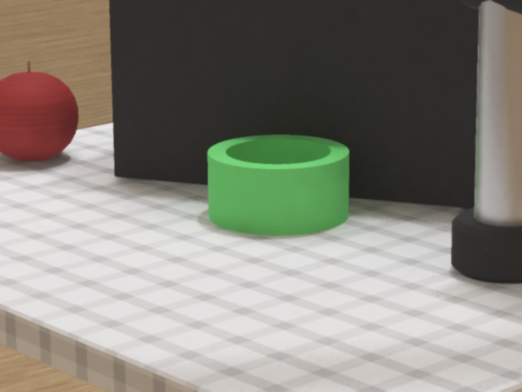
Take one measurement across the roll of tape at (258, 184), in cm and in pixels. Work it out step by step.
Actual size ~ 10.0 cm
Edge pixels: (208, 184), (348, 184)
Size in the image = 348 - 208 = 140 px
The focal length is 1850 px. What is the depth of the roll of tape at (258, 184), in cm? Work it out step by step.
Depth = focal length * actual size / size in the image = 1850 * 10.0 / 140 = 132.1 cm
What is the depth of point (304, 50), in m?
1.36
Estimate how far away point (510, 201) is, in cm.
118.1
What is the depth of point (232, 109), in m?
1.39
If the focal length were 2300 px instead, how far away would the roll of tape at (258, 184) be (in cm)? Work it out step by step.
Depth = focal length * actual size / size in the image = 2300 * 10.0 / 140 = 164.3 cm
